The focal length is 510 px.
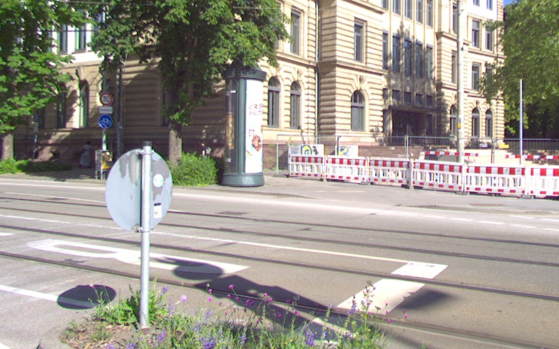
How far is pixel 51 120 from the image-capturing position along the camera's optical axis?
35.6 meters

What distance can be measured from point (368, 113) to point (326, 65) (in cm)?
506

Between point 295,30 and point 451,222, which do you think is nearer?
point 451,222

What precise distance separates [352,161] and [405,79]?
70.0 feet

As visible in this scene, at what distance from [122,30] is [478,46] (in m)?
43.7

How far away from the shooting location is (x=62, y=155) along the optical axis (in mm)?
34630

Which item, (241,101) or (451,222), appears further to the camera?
(241,101)

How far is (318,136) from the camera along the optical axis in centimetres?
3463

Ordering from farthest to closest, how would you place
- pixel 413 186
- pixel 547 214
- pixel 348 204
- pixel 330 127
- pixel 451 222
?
pixel 330 127, pixel 413 186, pixel 348 204, pixel 547 214, pixel 451 222

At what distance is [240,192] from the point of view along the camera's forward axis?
18387 millimetres

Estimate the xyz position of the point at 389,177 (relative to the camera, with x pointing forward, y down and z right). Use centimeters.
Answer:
(2452, 13, 533)

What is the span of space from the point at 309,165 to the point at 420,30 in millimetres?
24860

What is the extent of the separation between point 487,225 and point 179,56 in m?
13.6

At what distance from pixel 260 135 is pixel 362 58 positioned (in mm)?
18382

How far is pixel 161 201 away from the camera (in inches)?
608

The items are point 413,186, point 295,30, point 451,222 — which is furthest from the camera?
point 295,30

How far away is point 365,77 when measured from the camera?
116 ft

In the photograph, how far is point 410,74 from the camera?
41265mm

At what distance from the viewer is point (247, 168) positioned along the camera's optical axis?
1961 centimetres

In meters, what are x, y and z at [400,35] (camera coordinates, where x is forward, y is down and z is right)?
(39.79, -10.77, 9.72)

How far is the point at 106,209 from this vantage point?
42.5ft

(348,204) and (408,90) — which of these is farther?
(408,90)

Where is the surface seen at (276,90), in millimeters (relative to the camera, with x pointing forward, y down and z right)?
(31337, -5005, -162)
